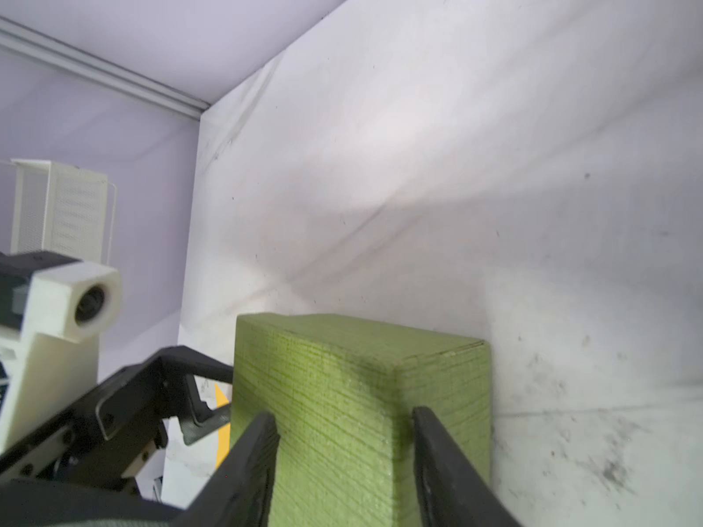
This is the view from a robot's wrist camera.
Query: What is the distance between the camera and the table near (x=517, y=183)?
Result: About 14.6 centimeters.
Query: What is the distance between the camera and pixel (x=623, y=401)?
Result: About 11.6 centimeters.
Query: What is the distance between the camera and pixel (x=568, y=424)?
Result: About 12.7 centimeters.
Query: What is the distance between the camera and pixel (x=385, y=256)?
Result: About 20.2 centimeters.
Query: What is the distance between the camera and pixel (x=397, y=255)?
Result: About 19.5 centimeters.
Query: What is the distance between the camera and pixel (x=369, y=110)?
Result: About 22.2 centimeters.
